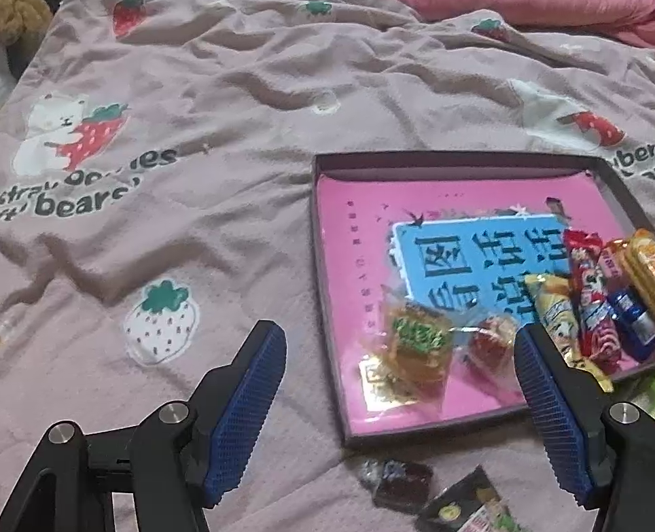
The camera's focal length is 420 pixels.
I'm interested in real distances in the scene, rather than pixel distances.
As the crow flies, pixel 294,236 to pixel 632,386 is eleven inches.
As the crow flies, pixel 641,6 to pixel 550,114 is twenty-seven inches.
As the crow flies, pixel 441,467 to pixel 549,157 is twelve inches.
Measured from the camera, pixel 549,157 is fourteen inches away.
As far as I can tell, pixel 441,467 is nine inches from the camera.
